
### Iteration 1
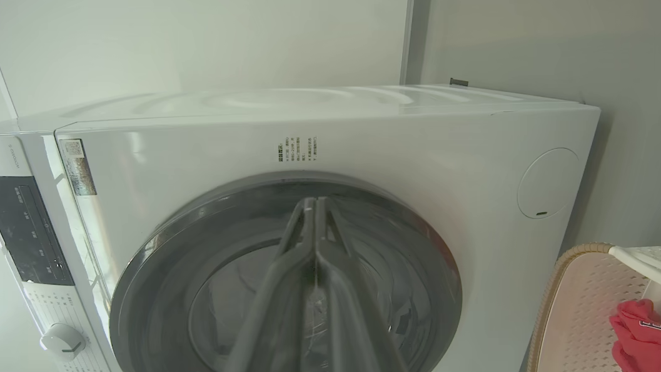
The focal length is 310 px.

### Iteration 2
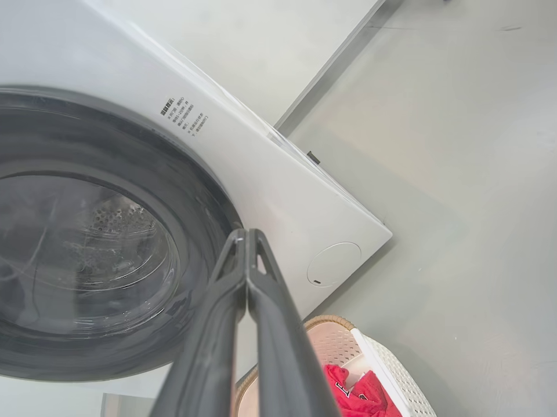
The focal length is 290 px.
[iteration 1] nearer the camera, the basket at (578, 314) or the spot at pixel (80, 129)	the spot at pixel (80, 129)
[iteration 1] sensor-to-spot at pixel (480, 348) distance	551mm
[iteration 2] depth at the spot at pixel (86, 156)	278mm
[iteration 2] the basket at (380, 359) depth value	354mm
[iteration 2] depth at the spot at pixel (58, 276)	413mm
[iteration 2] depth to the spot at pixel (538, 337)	358mm
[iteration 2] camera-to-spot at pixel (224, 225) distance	353mm
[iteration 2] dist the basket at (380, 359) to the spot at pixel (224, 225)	253mm
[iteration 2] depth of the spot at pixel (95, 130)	260mm
